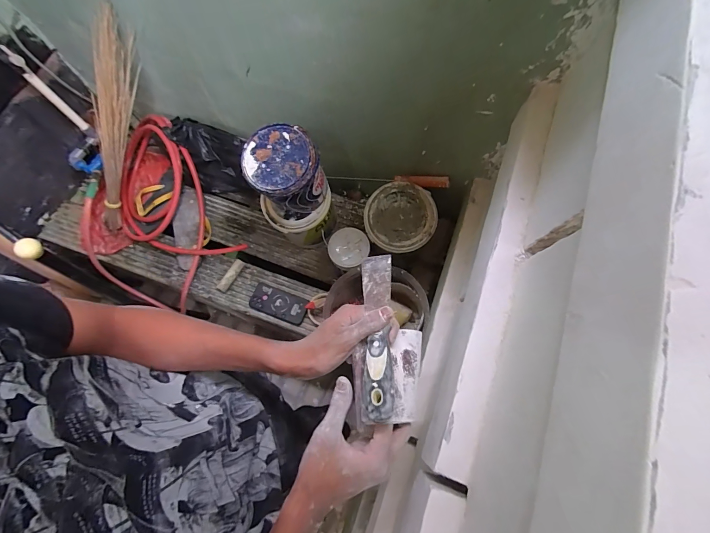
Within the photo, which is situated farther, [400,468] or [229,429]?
[400,468]

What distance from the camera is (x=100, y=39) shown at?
2.278ft

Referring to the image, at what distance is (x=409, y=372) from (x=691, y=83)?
1.042ft

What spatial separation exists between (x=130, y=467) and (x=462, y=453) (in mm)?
323

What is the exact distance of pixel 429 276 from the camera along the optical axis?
3.235 ft

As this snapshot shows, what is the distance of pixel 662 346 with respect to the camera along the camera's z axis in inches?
5.72

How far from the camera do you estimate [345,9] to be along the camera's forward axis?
0.53 metres

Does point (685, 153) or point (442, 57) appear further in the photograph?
point (442, 57)

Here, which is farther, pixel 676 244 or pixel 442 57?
pixel 442 57

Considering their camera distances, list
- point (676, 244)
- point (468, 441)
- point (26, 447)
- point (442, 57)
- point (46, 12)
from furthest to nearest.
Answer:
point (46, 12)
point (442, 57)
point (468, 441)
point (26, 447)
point (676, 244)

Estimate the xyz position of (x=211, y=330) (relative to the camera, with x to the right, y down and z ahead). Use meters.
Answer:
(-0.169, 0.075, 0.398)

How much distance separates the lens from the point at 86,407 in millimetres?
261

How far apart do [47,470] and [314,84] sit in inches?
28.70

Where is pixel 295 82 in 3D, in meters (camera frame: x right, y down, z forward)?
(-0.128, -0.391, 0.719)

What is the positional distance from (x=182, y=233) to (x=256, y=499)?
0.81 m

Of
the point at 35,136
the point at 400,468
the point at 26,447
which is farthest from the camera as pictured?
the point at 35,136

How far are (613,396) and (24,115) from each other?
1.30 meters

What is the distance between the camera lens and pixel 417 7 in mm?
498

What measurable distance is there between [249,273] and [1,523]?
2.825 feet

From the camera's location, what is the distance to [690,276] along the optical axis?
0.15 meters

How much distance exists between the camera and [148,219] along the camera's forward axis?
1.01 metres

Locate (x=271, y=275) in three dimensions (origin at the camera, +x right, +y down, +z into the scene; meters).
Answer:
(-0.253, 0.026, 1.013)

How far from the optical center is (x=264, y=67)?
69.6cm
